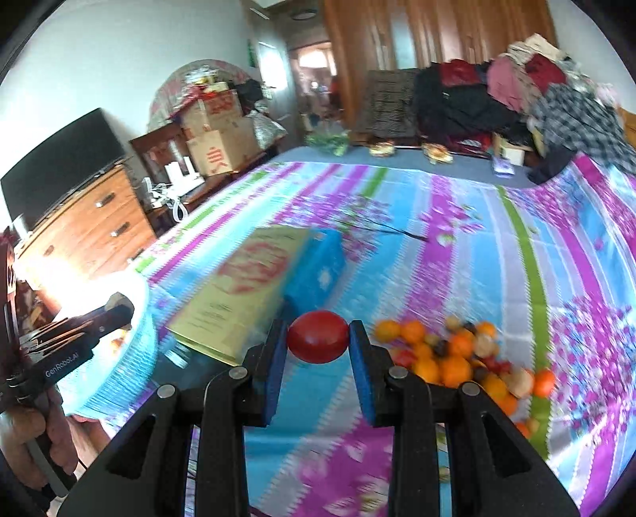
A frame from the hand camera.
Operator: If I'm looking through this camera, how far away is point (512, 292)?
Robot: It's 0.354m away.
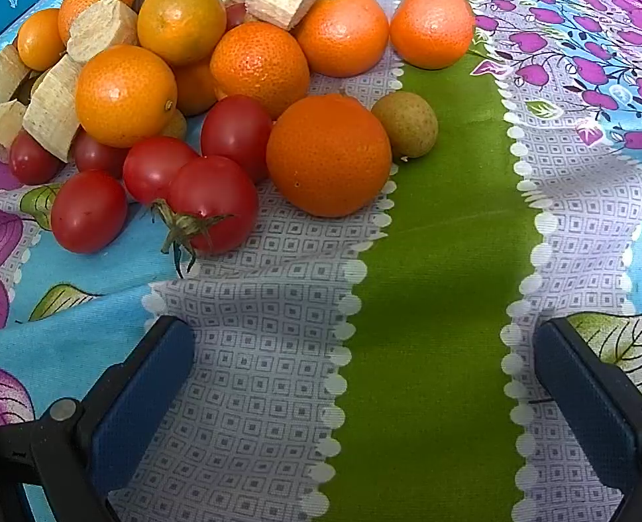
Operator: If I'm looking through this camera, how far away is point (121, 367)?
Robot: It's 0.081m away.
